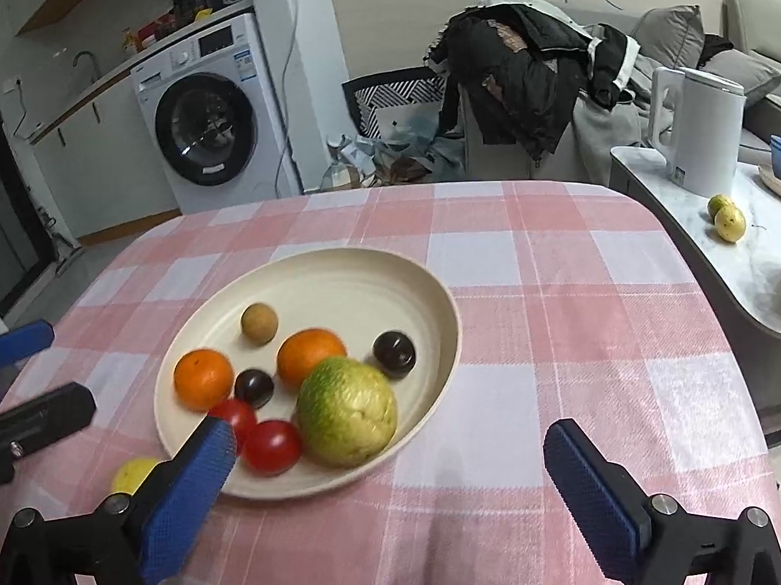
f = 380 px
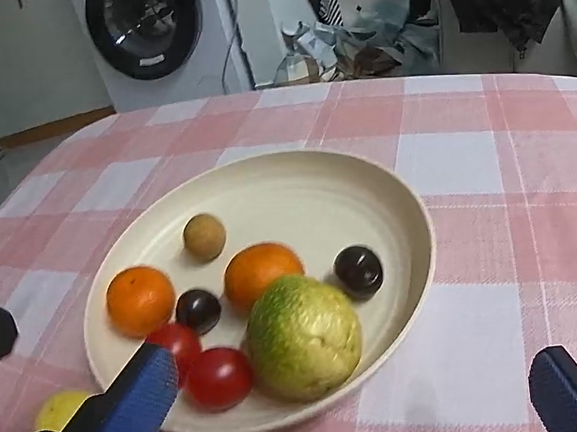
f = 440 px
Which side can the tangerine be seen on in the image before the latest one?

left

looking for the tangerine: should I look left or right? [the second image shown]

left

